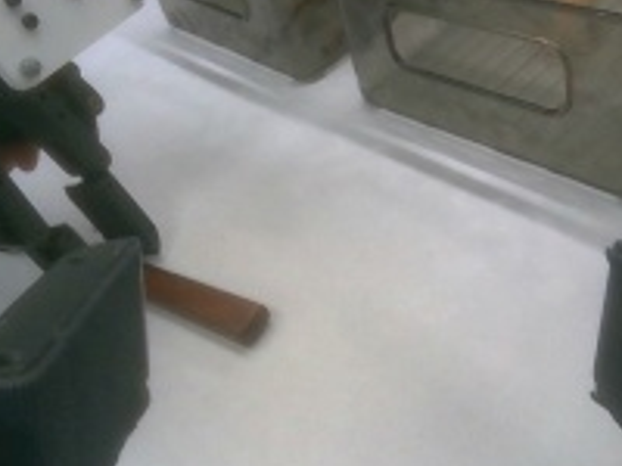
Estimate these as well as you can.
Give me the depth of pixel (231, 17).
about 37.0cm
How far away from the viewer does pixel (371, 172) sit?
about 29.8cm
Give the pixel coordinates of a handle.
(203, 306)
